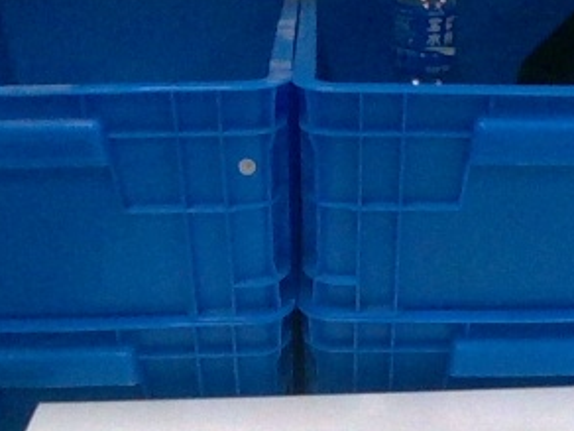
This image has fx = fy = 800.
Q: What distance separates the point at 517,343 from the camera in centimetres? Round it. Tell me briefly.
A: 53 cm from the camera.
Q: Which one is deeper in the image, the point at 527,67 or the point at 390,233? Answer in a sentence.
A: The more distant is the point at 527,67.
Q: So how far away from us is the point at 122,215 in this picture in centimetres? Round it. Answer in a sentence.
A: The depth is 51 cm.
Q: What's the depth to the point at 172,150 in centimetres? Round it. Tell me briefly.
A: About 49 cm.
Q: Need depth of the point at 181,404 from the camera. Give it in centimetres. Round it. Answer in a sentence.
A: It's about 54 cm away.
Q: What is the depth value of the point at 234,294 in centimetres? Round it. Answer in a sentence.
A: It's 53 cm away.
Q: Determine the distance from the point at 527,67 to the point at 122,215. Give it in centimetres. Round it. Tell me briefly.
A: About 53 cm, straight-line.
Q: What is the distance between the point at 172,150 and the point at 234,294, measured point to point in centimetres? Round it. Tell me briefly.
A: 10 cm or so.
